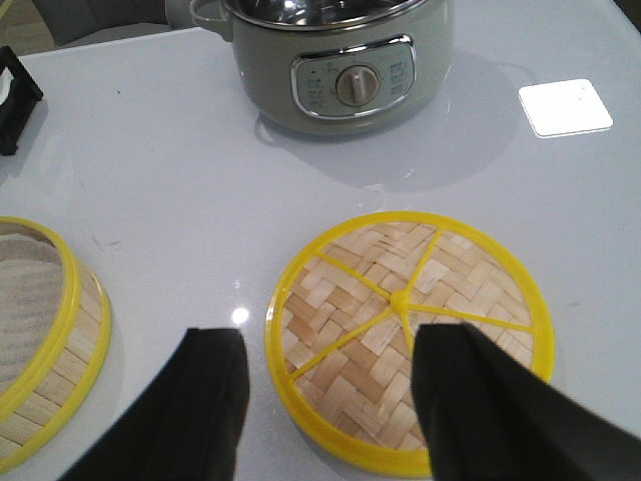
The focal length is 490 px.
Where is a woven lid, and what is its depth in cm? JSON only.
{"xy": [384, 275], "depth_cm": 40.2}
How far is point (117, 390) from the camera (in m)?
0.412
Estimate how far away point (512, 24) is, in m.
0.654
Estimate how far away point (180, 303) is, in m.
0.457
